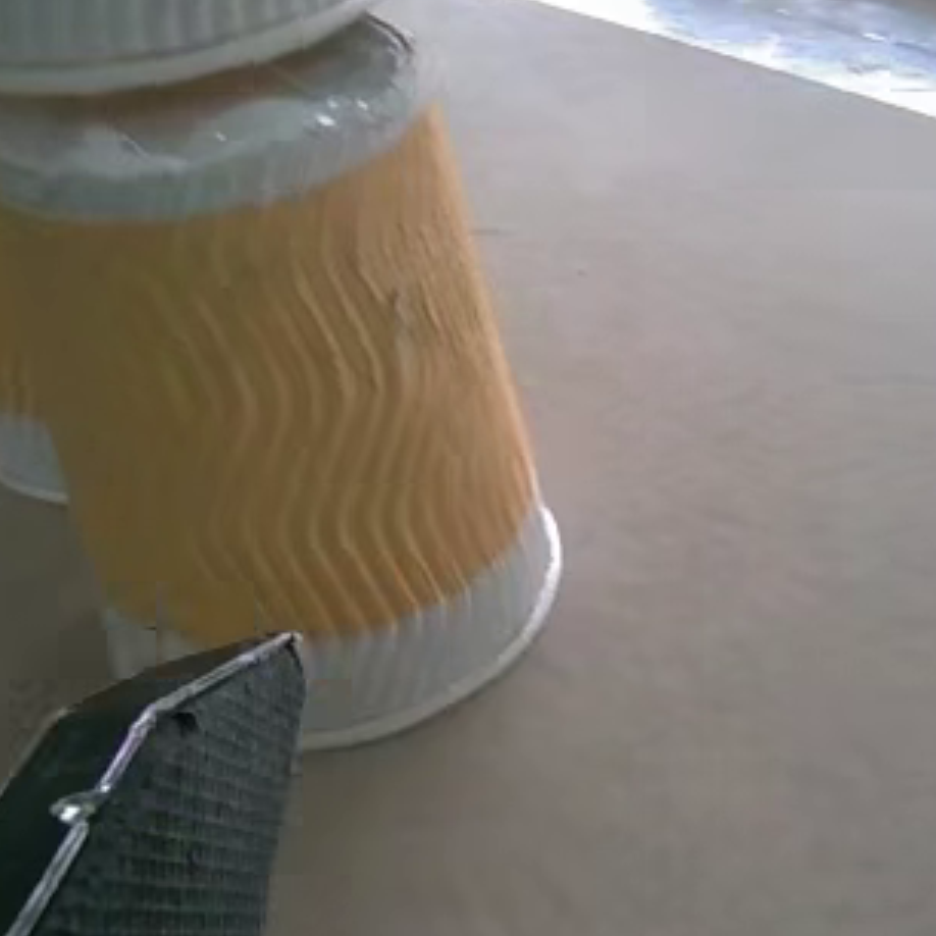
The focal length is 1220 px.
Edge to edge, the yellow-tan cup at (x=282, y=396) spans 5.8 cm.
The yellow-tan cup at (x=282, y=396) appears at a camera distance of 14.3 cm.
